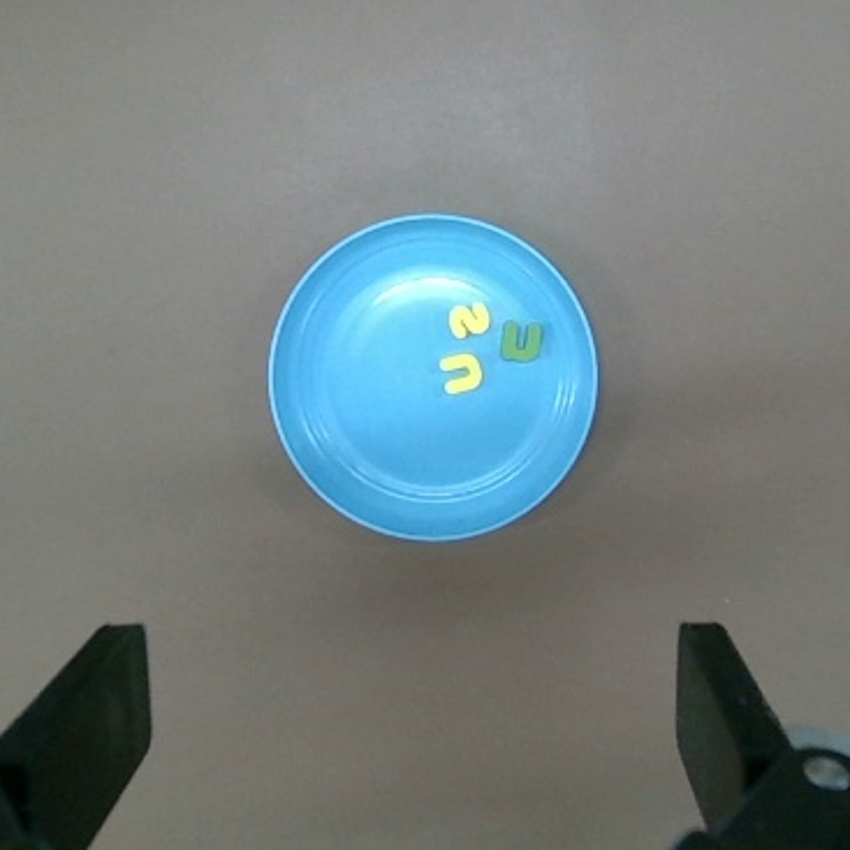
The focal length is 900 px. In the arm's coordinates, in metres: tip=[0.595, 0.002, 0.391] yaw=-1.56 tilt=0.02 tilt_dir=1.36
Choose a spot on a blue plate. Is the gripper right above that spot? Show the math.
Blue plate: at (431, 353)
Going straight down, the gripper lands at: (469, 351)
Error right in the image ≈ -0.023 m
Error up in the image ≈ -0.001 m
Image right, in the arm's axes = (cos(yaw), sin(yaw)) = (cos(-1.56), sin(-1.56)) = (0.011, -1.000)
Image up, in the arm's axes = (-sin(yaw), cos(yaw)) = (1.000, 0.011)
Move = error right × image right + error up × image up = -0.023 × (0.011, -1.000) + (-0.001) × (1.000, 0.011) = (-0.001, 0.023) m
New position = tip + move = (0.595, 0.002) + (-0.001, 0.023) = (0.594, 0.025) m
Distance to move = √((-0.001)² + 0.023²) = 0.023 m
Lined up (within 0.02 m)? 0.023 ≥ 0.02, so no
